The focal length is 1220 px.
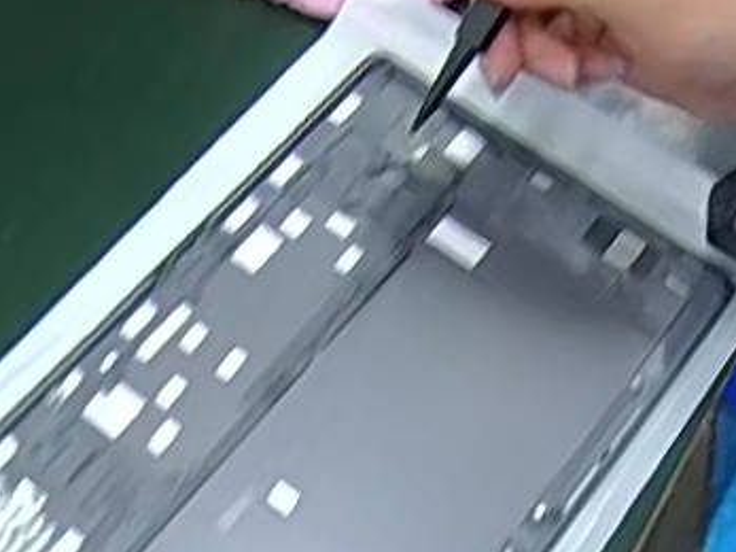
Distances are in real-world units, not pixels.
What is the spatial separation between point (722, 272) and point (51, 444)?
24.5 cm

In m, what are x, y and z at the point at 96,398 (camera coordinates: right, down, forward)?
(-0.092, 0.042, 0.415)

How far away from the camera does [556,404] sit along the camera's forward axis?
1.380 feet

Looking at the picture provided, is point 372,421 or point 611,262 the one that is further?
point 611,262

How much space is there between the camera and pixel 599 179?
462mm

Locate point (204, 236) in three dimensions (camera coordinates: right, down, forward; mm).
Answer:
(-59, -13, 451)

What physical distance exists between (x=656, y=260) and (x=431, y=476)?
0.123 metres

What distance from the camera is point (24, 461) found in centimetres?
40.3

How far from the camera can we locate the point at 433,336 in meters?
0.431

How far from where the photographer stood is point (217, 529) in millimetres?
394

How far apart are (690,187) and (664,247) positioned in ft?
0.087

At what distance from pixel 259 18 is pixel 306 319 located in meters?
0.146

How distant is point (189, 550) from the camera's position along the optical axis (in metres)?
0.389

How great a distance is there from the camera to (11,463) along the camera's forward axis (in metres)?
0.402

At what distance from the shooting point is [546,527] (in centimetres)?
39.3

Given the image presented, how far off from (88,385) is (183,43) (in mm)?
162

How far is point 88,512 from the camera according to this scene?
1.291 feet

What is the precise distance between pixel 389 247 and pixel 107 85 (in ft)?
0.457

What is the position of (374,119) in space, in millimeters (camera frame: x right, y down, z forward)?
(3, -59, 480)
